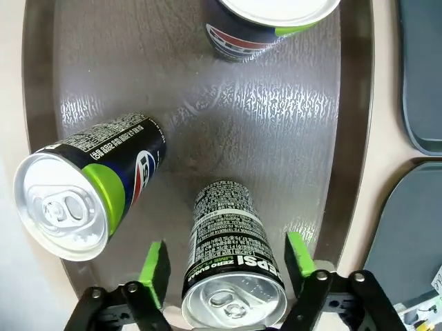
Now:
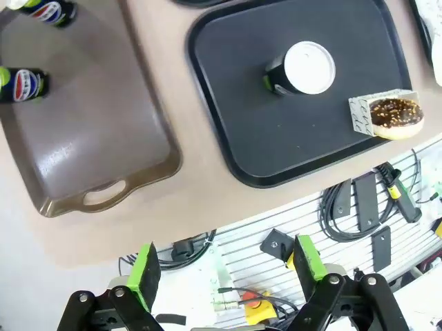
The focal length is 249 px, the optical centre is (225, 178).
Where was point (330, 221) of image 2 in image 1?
hidden
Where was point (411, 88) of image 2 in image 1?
out of view
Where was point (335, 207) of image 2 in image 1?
hidden
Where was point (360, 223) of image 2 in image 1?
hidden
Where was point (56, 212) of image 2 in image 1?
hidden
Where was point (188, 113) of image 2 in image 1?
[339, 262]
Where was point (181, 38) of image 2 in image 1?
[382, 180]
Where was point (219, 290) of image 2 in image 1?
out of view
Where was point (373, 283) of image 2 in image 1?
on the gripper
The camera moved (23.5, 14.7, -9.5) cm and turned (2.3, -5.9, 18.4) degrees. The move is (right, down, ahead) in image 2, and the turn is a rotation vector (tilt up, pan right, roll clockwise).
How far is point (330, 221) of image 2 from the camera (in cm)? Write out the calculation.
Same point in image 1: hidden, so can't triangulate
Depth by eye ≈ 57.1 cm
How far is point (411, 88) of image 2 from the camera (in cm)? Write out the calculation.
Same point in image 1: out of view, so can't triangulate
Depth by eye ≈ 32.7 cm
